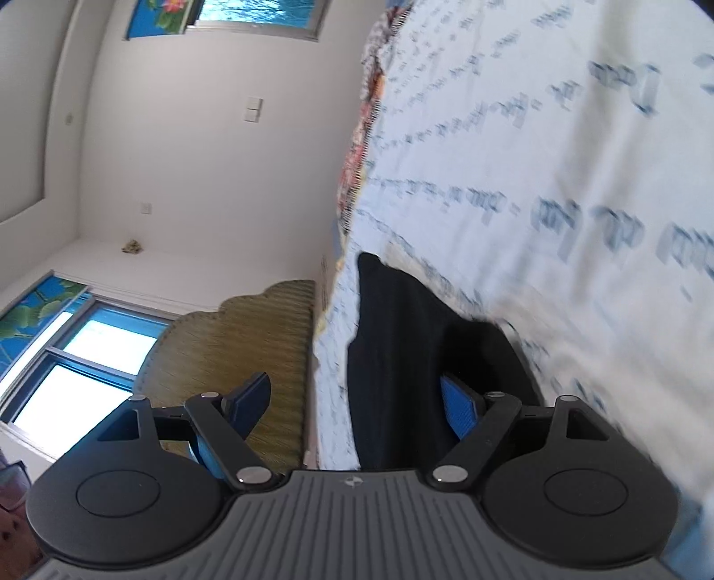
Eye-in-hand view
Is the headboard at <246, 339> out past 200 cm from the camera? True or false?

false

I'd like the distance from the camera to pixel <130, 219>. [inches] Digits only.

85.6

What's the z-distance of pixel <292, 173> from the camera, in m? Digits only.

2.120

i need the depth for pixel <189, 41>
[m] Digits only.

1.594

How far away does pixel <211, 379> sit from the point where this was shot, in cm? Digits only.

126.3

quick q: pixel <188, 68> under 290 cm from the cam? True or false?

true

